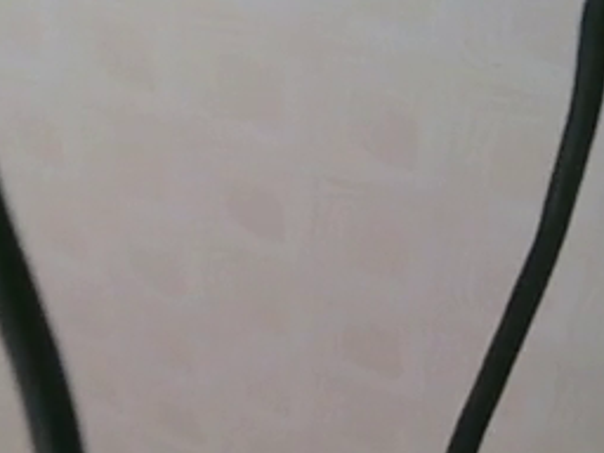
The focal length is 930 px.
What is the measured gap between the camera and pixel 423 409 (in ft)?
1.22

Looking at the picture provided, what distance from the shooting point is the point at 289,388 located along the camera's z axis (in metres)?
0.40

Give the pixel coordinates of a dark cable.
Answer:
(536, 270)

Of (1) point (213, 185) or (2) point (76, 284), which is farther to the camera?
(2) point (76, 284)

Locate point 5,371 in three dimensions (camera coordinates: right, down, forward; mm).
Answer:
(-161, 78, 493)

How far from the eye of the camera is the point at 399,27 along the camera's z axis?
0.942 feet

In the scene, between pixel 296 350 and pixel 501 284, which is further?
pixel 296 350

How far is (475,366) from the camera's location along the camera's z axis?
0.35 metres

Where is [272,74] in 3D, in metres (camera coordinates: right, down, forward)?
(-0.010, -0.049, 0.315)

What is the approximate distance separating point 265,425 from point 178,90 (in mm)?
165

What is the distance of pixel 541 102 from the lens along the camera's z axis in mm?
283

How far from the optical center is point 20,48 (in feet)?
1.16

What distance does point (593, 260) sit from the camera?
304 millimetres

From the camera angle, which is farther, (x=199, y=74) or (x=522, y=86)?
(x=199, y=74)

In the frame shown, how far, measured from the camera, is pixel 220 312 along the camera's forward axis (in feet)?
1.28

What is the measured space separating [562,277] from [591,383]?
0.05m

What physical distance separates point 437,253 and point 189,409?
0.17 meters

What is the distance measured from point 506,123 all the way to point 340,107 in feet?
0.17
